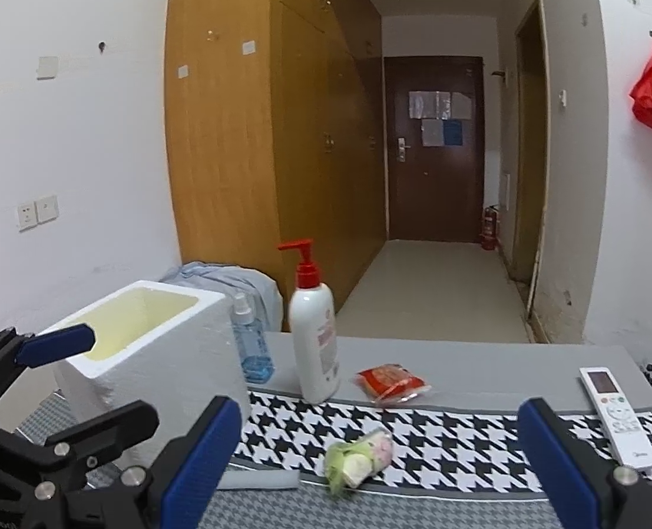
The point at <283, 372> appears at a camera distance of 1.6 feet.
The point at <422, 237> and the point at <283, 372> sit about 11.8 feet from each other.
Relative to the camera, the point at <368, 216> sits at a depth of 10.2 feet.
